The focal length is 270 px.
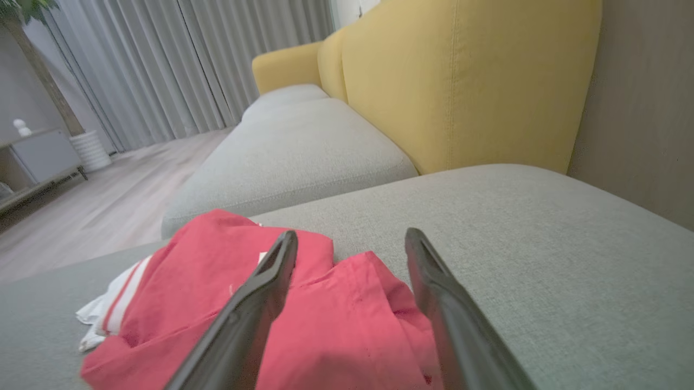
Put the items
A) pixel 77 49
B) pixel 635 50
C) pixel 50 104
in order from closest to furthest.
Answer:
pixel 635 50
pixel 50 104
pixel 77 49

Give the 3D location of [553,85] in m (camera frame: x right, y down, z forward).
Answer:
(0.358, -0.230, 0.452)

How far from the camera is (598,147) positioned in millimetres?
502

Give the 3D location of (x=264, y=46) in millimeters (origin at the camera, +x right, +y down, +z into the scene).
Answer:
(-933, -1921, 2970)

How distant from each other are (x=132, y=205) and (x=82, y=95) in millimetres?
2401

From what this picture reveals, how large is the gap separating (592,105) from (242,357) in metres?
0.697

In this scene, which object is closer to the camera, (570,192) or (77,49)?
(570,192)

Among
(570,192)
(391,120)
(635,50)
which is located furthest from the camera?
(391,120)

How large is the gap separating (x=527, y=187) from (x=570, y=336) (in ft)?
0.703

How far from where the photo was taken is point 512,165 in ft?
1.346

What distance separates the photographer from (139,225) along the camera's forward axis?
4.288 ft

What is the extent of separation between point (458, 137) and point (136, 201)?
1856 mm

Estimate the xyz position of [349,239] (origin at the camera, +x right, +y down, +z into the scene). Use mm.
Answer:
(2, 23, 273)

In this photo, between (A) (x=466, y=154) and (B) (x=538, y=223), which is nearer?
(B) (x=538, y=223)

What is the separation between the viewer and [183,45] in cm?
281.6

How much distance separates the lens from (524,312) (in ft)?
0.579

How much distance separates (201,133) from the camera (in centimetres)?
325.4

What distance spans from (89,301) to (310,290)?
26.4cm

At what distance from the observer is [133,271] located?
0.221 m

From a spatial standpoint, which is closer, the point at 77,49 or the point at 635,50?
the point at 635,50

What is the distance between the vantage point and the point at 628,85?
16.96 inches

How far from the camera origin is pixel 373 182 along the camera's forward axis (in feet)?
1.764

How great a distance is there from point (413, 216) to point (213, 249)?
0.199 m
